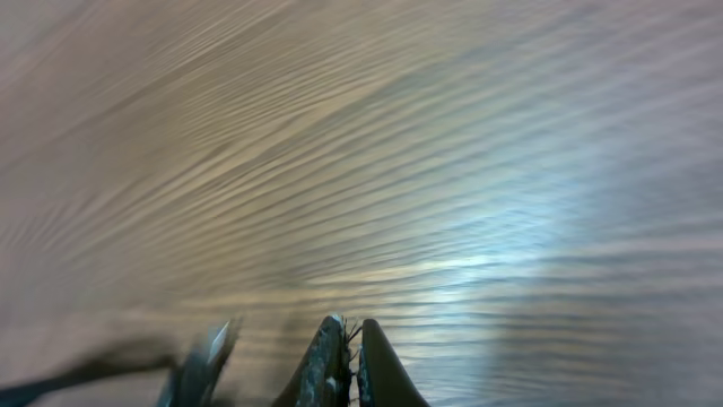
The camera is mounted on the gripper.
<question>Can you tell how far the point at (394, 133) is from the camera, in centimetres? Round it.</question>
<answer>23 cm</answer>
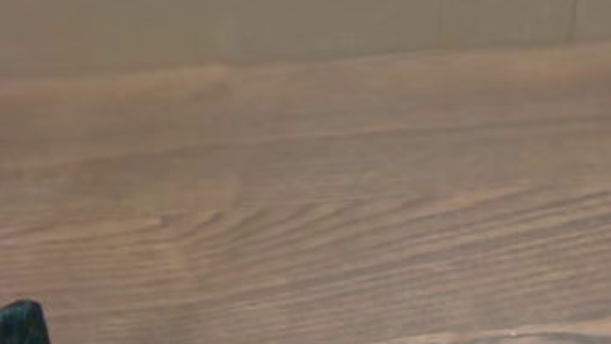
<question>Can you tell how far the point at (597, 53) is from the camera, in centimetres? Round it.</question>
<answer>58 cm</answer>
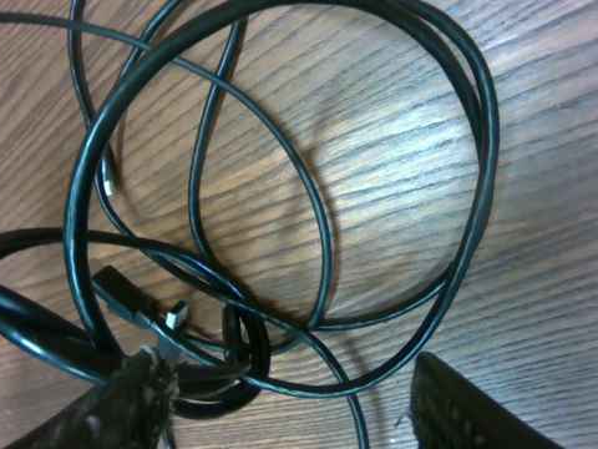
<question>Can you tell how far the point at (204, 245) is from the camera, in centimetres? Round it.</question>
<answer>21 cm</answer>
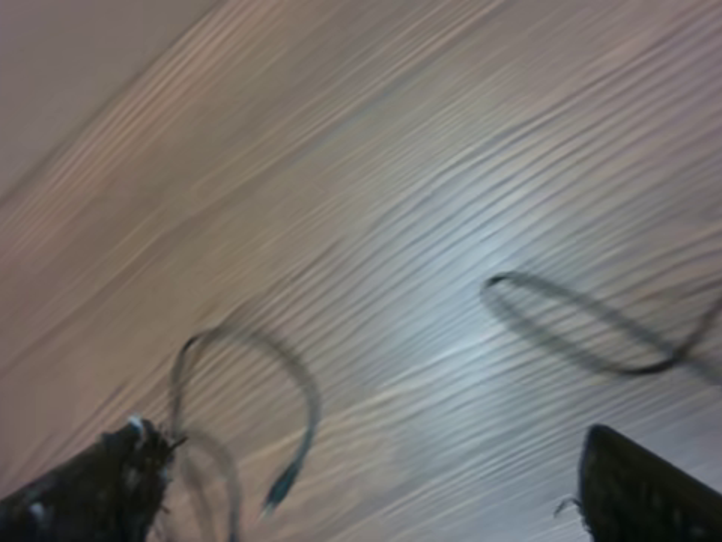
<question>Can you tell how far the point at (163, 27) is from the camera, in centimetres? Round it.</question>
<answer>46 cm</answer>
